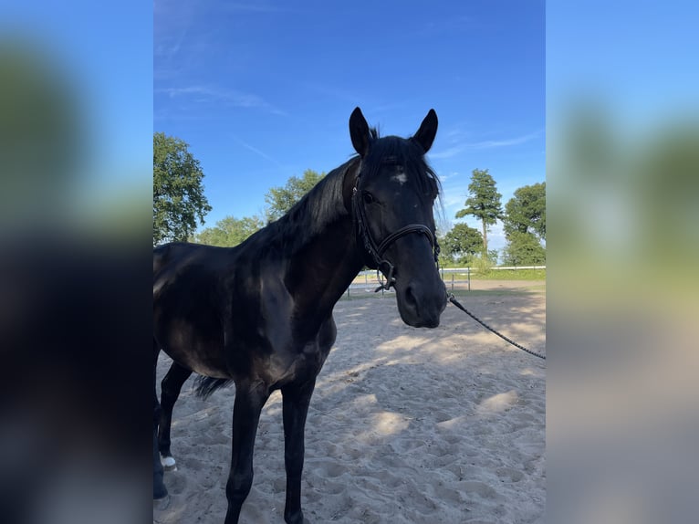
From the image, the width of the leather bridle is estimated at 0.22 meters.
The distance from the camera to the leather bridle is 1.46 meters.
